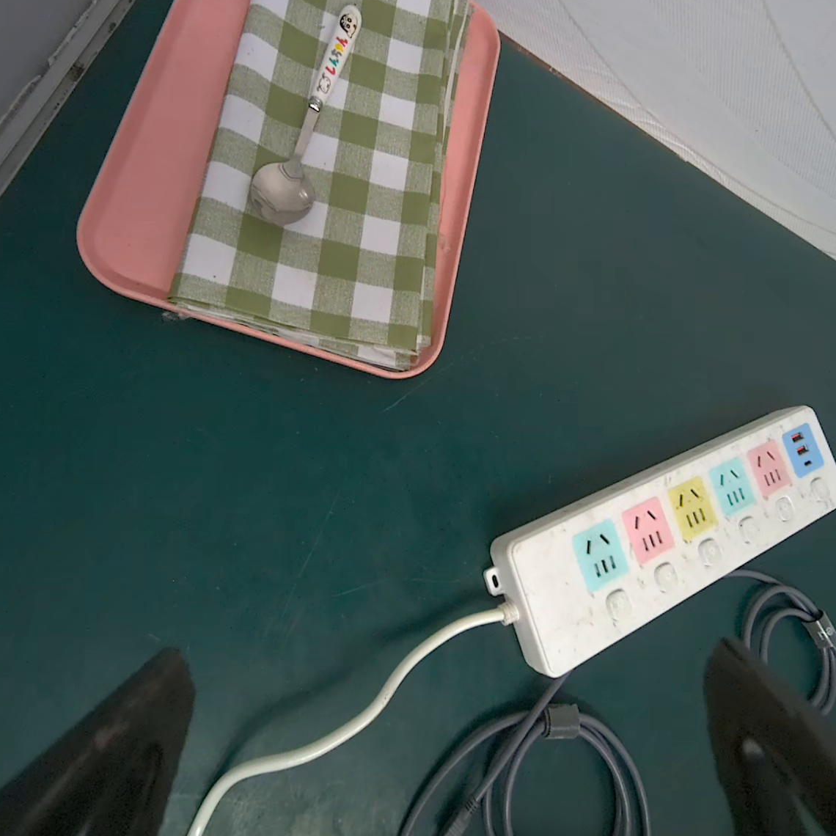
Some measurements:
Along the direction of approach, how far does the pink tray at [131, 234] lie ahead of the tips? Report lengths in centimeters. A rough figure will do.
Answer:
24 cm
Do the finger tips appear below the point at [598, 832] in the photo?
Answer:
no
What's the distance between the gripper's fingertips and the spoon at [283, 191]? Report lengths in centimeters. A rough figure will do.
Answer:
29 cm
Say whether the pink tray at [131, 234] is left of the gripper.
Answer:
yes
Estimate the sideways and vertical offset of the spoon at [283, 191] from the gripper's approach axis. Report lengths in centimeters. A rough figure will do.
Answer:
left: 9 cm, up: 6 cm
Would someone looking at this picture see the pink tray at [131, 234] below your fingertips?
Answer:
no
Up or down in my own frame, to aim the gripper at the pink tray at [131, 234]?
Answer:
up
